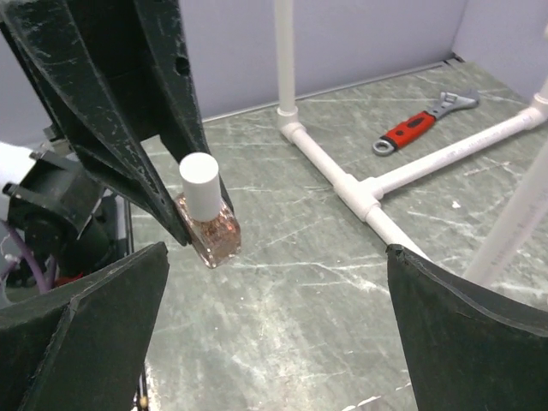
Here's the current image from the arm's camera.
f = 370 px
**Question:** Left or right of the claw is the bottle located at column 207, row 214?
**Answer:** left

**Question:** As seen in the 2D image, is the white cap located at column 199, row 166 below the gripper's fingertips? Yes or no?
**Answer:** no

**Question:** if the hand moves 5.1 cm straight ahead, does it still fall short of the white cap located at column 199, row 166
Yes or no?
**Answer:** no

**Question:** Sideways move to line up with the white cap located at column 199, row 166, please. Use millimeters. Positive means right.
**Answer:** -30

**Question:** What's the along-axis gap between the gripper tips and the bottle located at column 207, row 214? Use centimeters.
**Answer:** 2.1

